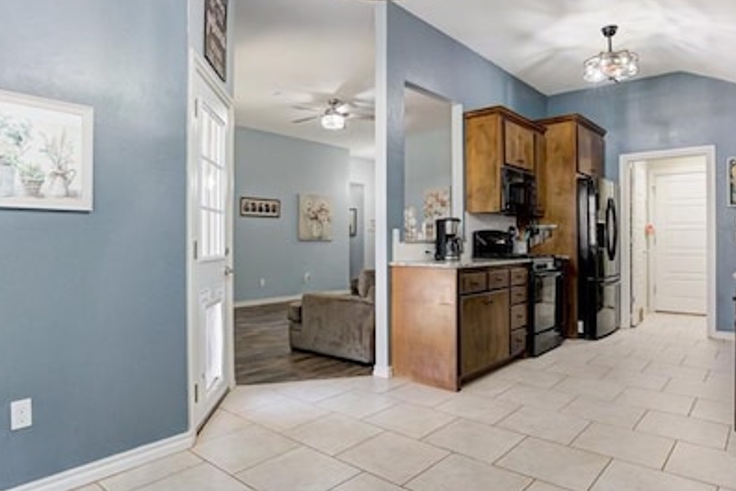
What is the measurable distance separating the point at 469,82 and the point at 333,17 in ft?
5.04

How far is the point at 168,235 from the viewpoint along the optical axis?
2531mm

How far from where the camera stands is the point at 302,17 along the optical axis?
4.25 metres

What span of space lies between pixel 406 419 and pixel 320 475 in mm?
841

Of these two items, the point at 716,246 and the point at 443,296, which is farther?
the point at 716,246

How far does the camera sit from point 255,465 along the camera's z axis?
2347mm

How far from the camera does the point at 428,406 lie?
3.18 metres

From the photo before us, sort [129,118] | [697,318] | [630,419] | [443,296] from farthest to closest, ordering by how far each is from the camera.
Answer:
[697,318] → [443,296] → [630,419] → [129,118]

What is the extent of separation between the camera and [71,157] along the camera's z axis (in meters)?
2.18

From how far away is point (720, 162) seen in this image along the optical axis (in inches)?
213

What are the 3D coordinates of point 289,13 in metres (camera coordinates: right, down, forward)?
(-0.67, -1.99, 4.18)

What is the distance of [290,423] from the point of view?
2.90 m

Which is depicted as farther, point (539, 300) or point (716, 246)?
point (716, 246)

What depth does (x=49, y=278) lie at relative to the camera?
211 cm

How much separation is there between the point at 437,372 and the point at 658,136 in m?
4.39

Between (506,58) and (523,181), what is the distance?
138 centimetres

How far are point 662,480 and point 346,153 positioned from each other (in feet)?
28.3

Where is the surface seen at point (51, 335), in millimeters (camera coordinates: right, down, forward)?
(-1382, 396, 2111)

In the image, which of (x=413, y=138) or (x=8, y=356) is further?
(x=413, y=138)

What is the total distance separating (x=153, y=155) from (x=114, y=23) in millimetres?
629

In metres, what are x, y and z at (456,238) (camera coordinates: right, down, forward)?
(0.78, -0.05, 4.22)

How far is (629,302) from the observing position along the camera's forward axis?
6071 millimetres

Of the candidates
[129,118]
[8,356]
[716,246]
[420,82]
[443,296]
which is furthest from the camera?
[716,246]
